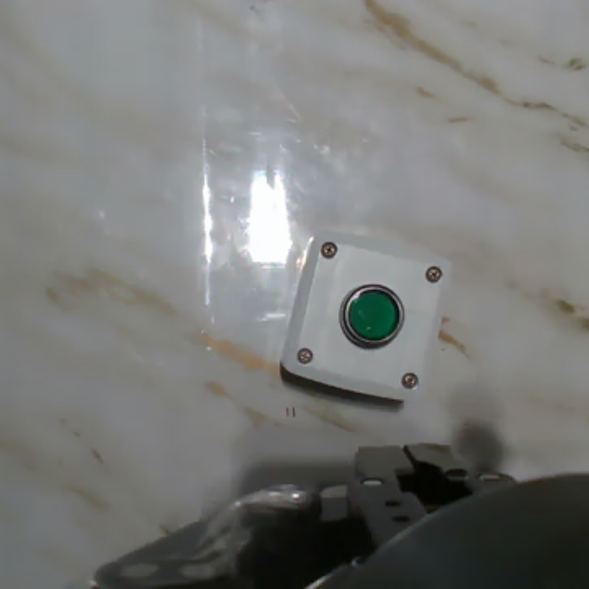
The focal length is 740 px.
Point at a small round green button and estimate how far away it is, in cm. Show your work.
Location: (373, 313)
Edges: (349, 316), (398, 316)
Size in pixels = 398 - 349 = 49 px
Real size ~ 2.3 cm
Distance = focal length * real size / size in pixels = 740 * 2.3 / 49 = 34.7 cm
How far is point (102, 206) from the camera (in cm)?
42.8
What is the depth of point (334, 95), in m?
0.435
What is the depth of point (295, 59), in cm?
43.5
